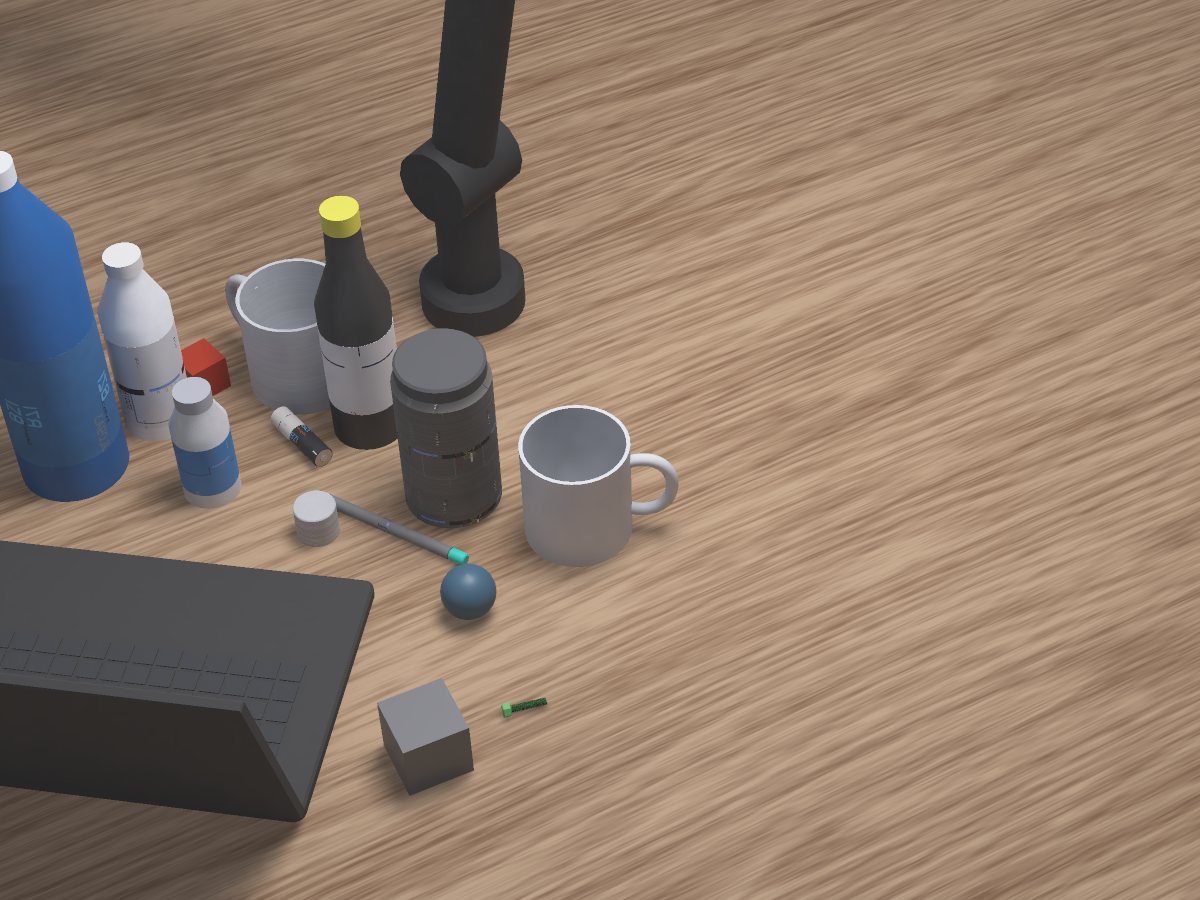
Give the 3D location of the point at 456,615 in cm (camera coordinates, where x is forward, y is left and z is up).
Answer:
(169.3, 10.9, -12.5)

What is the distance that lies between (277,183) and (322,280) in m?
0.378

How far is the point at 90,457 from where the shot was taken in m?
1.786

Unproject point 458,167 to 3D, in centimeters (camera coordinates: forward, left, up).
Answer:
(181.2, 11.5, 22.9)

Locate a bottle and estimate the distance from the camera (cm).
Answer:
(140,343), 177.9 cm

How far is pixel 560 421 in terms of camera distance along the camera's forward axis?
1745mm

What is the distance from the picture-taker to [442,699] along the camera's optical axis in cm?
159.4

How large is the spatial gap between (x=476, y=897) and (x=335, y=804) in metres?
0.131

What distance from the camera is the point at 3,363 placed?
1.707 metres

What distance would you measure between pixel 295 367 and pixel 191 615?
0.790 feet

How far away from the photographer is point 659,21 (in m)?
2.257

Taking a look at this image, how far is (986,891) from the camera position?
5.011 feet

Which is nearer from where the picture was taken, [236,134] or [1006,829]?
[1006,829]

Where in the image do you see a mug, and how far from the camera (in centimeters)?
(588, 506), 169.8 centimeters

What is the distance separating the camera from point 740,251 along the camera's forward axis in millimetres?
2004

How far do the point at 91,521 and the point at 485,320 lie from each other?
37.4cm

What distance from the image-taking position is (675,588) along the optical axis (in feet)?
5.666

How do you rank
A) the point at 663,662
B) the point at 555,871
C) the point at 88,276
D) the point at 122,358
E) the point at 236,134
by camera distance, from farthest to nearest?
1. the point at 236,134
2. the point at 88,276
3. the point at 122,358
4. the point at 663,662
5. the point at 555,871

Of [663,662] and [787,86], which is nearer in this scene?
[663,662]
